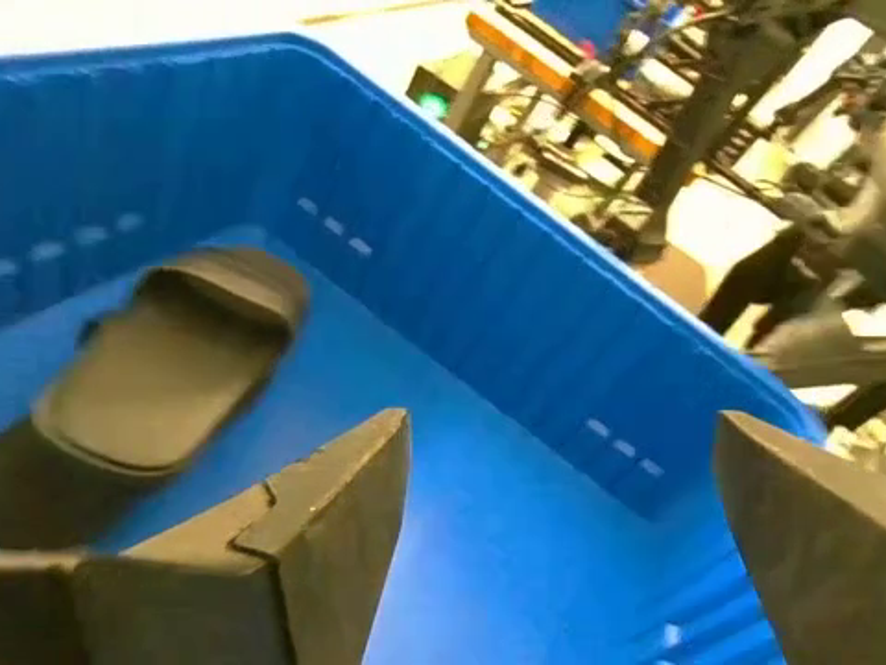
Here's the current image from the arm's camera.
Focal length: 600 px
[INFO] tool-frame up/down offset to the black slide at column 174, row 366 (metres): 0.09 down
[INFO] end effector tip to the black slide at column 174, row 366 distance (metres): 0.34
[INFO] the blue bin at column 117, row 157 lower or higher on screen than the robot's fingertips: higher
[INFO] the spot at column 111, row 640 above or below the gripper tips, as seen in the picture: below
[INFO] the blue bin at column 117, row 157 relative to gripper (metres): 0.29 left, 0.03 up and 0.32 forward
